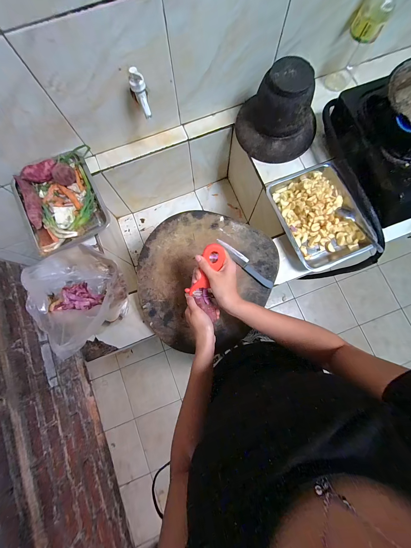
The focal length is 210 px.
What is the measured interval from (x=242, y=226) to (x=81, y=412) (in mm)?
1267

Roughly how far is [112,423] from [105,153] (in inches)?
54.25

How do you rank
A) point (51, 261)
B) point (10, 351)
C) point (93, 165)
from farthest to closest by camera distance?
point (10, 351) → point (93, 165) → point (51, 261)

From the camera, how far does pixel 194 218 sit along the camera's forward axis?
0.567 meters

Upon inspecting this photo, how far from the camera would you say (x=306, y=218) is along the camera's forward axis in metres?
0.575

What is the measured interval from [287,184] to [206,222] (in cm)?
26.9

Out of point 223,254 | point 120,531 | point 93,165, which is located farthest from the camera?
point 120,531

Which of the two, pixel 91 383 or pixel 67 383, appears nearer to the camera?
pixel 67 383

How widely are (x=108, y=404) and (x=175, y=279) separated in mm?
1142

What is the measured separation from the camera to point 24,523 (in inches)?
28.20

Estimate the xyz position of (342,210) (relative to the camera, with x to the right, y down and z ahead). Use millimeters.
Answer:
(383, -178, 583)

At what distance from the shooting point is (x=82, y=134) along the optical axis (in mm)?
598

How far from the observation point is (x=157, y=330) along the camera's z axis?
1.702 ft

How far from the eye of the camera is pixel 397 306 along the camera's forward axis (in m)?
1.302

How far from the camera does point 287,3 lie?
0.486m

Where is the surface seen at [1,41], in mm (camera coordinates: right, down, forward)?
(-372, -424, 382)

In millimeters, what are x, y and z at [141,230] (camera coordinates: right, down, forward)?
(-283, -192, 923)

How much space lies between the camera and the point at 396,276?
1306 millimetres

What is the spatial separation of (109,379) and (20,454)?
49.7 cm

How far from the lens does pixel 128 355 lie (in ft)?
4.260

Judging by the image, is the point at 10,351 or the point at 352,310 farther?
the point at 352,310

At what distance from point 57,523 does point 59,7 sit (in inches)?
59.61

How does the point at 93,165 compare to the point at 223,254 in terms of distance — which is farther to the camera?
the point at 93,165
